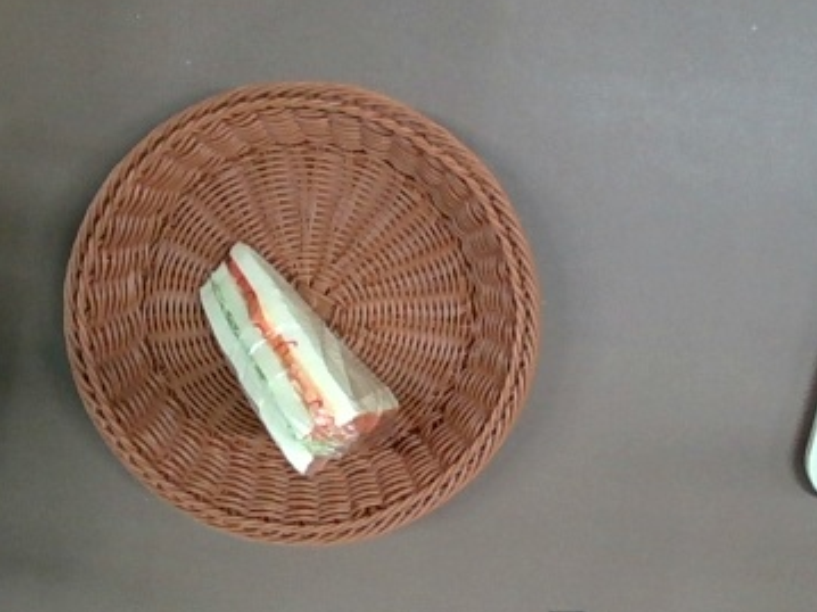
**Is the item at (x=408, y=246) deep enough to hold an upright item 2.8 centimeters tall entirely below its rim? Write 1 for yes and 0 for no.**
1

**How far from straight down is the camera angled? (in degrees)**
11°

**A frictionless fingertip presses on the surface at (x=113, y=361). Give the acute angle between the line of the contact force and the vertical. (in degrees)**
53°

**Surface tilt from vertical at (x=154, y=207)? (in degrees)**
45°

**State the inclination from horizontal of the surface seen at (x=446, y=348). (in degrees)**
9°

